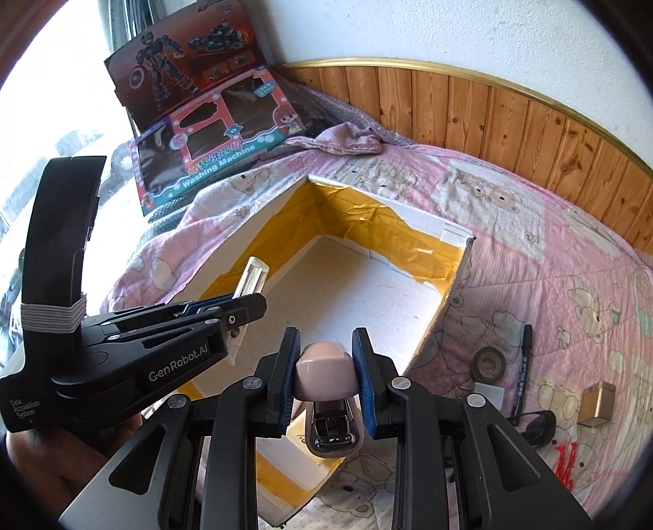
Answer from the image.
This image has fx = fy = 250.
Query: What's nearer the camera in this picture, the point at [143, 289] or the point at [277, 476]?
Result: the point at [277, 476]
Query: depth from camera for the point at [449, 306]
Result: 12.0 inches
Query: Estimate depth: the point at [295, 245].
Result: 14.6 inches
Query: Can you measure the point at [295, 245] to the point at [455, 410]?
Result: 12.9 inches
